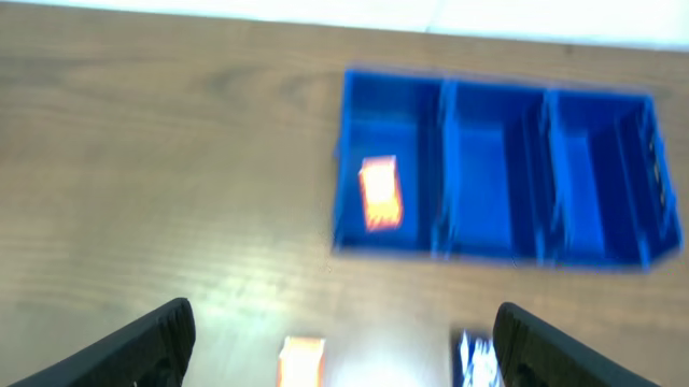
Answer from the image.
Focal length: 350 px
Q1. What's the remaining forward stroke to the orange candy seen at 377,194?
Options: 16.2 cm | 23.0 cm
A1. 23.0 cm

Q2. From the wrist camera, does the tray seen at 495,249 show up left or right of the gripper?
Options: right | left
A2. right

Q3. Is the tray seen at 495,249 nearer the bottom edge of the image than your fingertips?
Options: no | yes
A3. no

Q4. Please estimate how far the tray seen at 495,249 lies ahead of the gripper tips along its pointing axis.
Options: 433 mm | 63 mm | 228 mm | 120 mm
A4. 228 mm

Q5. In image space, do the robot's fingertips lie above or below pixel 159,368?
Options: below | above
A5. above

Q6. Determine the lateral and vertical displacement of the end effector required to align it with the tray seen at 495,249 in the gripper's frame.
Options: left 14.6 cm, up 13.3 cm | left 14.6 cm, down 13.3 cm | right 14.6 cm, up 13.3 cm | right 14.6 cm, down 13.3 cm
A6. right 14.6 cm, down 13.3 cm

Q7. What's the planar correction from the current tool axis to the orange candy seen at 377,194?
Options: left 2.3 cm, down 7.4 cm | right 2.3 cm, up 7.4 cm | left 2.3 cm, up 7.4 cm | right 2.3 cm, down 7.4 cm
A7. right 2.3 cm, down 7.4 cm

